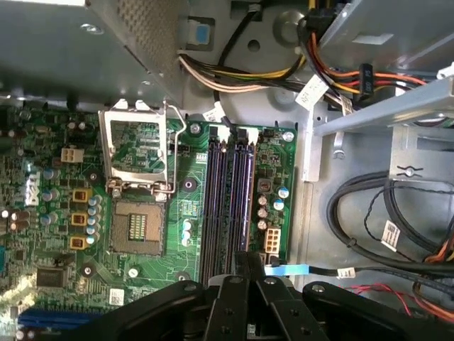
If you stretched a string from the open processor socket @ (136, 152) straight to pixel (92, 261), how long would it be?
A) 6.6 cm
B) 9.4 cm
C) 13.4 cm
B) 9.4 cm
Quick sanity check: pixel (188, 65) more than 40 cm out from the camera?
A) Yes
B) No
B) No
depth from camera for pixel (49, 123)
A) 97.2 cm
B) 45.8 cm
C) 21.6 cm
C) 21.6 cm
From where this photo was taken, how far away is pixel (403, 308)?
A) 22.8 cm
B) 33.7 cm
A) 22.8 cm
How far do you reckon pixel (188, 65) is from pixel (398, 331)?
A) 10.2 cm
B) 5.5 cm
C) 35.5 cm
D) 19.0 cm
D) 19.0 cm
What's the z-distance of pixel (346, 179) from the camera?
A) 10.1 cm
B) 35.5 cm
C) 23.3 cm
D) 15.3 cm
C) 23.3 cm
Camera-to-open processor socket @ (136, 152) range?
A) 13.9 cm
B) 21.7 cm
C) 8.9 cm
B) 21.7 cm
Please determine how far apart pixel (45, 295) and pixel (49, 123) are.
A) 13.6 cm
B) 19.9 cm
A) 13.6 cm
